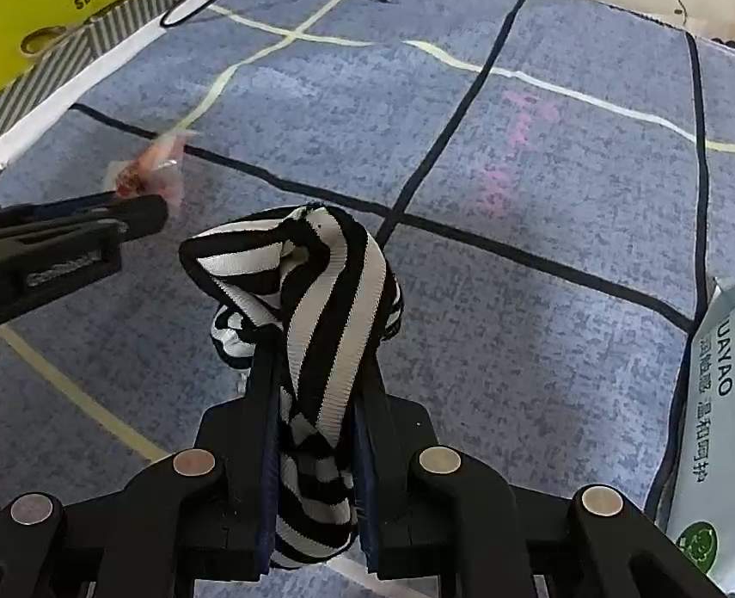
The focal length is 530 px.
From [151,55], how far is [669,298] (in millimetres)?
404

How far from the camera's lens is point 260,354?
11.3cm

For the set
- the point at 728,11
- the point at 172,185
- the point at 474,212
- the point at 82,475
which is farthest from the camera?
the point at 728,11

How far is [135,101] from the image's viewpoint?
33.9cm

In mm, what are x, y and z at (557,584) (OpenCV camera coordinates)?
(31, 47, 73)

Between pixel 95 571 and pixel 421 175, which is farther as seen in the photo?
pixel 421 175

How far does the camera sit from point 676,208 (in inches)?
10.48

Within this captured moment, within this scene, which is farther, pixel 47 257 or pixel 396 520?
pixel 47 257

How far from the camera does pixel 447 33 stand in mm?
367

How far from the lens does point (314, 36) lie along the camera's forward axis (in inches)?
14.75

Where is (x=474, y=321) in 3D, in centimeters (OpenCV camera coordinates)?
(4.8, 1.1, 23.6)

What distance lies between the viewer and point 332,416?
0.326 ft

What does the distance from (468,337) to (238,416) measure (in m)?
0.153

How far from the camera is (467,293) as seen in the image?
0.243 m

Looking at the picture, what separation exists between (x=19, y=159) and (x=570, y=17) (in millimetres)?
452

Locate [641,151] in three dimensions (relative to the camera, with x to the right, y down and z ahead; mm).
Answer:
(175, -86, 293)

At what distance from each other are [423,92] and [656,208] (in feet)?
0.543

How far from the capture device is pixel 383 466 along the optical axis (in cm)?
8.5

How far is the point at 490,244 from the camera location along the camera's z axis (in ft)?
0.840

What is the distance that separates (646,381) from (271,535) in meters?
0.190

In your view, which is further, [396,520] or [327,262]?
[327,262]

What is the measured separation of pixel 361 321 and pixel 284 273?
0.024 meters

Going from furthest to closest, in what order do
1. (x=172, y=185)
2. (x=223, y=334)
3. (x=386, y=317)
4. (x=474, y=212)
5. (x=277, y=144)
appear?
(x=277, y=144), (x=474, y=212), (x=172, y=185), (x=223, y=334), (x=386, y=317)
